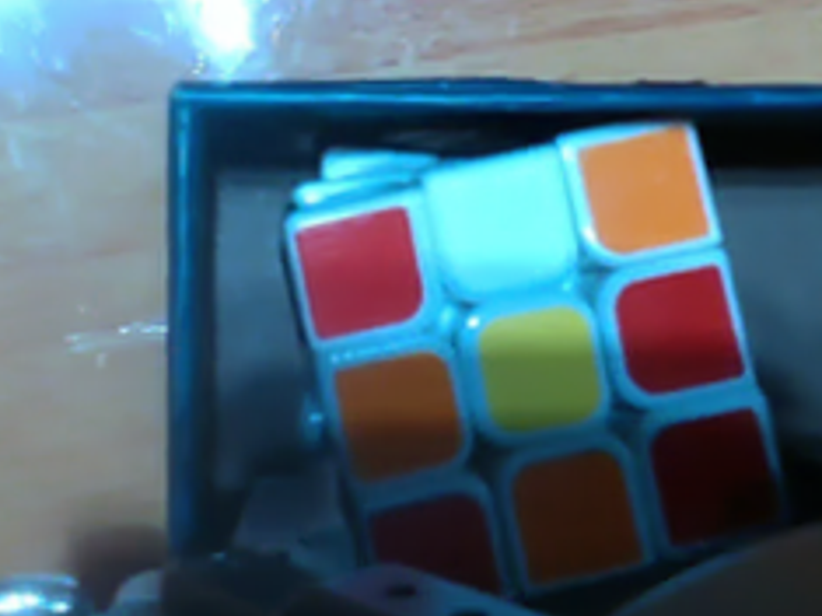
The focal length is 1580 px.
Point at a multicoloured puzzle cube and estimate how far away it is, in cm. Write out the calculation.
Position in the image: (508, 278)
Opposite edges: (481, 159), (586, 583)
Size in pixels = sqrt((586 - 481)^2 + (583 - 159)^2) = 437 px
Physical size: about 5.1 cm
Distance = focal length * physical size / size in pixels = 1580 * 5.1 / 437 = 18.4 cm
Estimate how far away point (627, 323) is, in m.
0.189
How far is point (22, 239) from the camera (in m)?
0.260
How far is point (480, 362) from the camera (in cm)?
18.7
